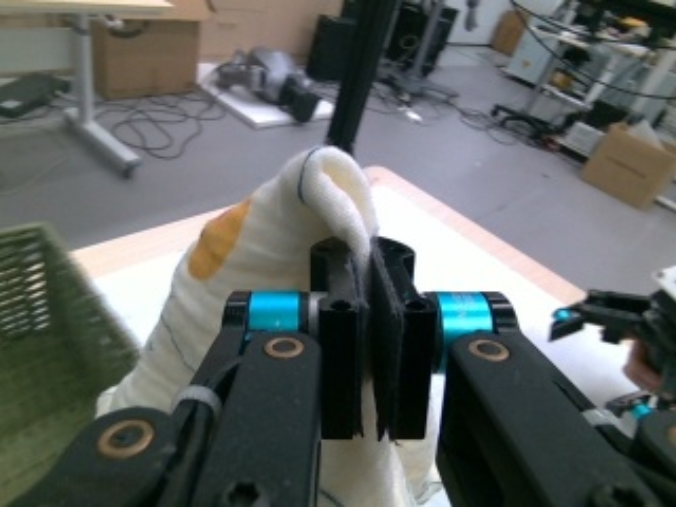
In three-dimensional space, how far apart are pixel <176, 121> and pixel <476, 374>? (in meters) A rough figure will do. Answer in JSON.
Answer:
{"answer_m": 2.40}
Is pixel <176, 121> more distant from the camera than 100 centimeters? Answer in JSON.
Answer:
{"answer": true}
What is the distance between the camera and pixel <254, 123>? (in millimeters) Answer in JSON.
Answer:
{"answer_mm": 2396}
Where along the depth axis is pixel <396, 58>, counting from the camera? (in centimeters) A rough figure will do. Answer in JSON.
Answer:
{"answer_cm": 386}
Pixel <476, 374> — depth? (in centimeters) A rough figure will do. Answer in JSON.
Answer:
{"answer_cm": 7}
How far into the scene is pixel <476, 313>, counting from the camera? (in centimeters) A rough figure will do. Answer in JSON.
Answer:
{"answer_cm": 8}
